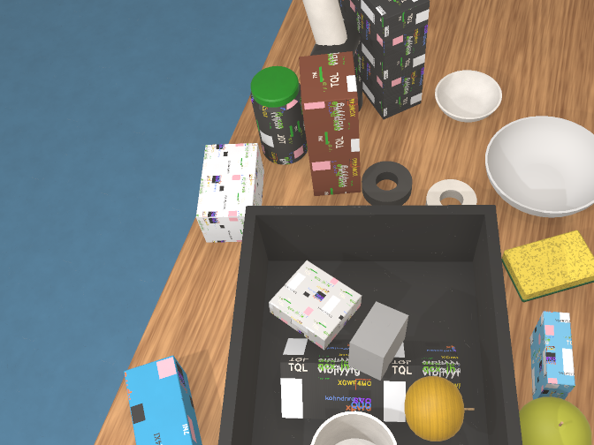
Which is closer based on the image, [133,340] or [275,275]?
[275,275]

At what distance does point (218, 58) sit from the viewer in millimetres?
2039

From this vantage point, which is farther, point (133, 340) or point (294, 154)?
point (133, 340)

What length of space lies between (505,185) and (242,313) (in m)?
0.427

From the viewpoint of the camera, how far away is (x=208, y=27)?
2116 mm

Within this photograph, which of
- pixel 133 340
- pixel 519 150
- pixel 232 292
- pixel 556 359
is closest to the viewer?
pixel 556 359

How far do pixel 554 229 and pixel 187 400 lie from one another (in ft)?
1.736

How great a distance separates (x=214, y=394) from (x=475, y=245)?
377 mm

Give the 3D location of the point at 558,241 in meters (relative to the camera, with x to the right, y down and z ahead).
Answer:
(0.336, 0.024, 0.875)

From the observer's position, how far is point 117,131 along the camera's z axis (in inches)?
75.80

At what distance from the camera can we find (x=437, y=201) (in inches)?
36.72

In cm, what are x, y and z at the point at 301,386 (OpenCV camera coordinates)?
(0.5, 18.2, 74.9)

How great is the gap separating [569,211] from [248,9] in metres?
1.520

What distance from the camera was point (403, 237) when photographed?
0.855 metres

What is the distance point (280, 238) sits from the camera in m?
0.875

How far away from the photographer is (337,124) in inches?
33.30

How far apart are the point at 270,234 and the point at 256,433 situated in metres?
0.244

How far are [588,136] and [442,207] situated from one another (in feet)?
0.914

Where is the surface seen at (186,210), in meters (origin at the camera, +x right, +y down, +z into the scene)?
(-0.289, -0.031, 1.756)

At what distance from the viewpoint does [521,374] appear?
815mm

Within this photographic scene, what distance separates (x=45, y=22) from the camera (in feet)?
7.240

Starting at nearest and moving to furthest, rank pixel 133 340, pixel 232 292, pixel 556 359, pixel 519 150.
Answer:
pixel 556 359, pixel 232 292, pixel 519 150, pixel 133 340
